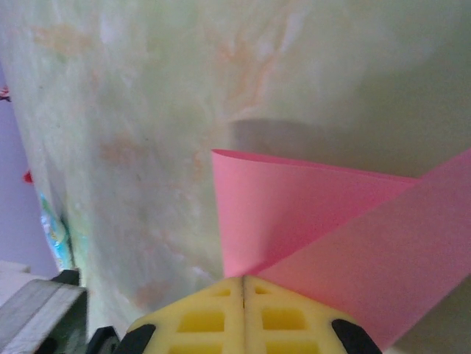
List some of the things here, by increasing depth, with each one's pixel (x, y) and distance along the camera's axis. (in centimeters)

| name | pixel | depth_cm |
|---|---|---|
| blue plastic packet | [57, 236] | 37.0 |
| red object | [4, 94] | 57.6 |
| red object | [27, 177] | 59.7 |

